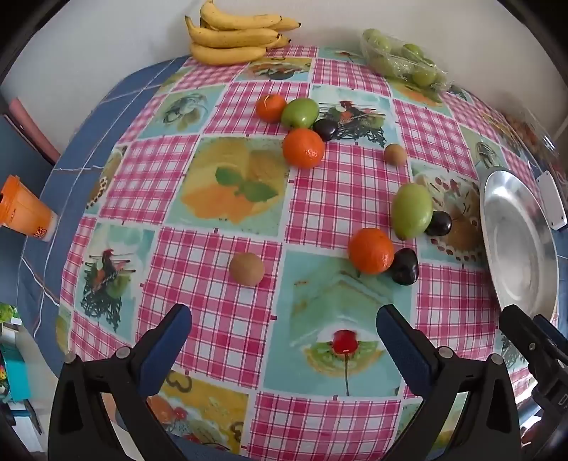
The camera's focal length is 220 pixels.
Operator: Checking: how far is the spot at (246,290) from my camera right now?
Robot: 17.2 cm
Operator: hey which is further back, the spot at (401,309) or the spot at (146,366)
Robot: the spot at (401,309)
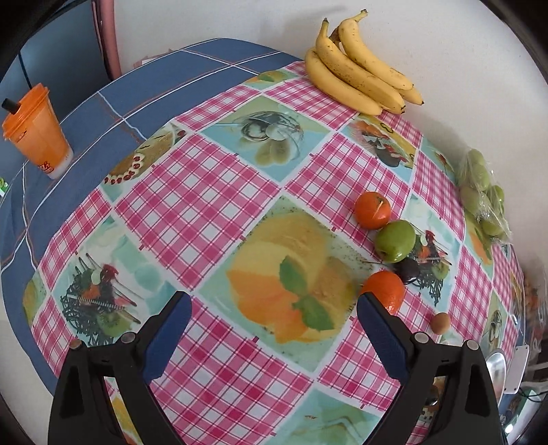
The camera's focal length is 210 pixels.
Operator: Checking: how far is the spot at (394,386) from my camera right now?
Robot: 14.3 cm
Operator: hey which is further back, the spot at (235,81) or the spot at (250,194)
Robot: the spot at (235,81)
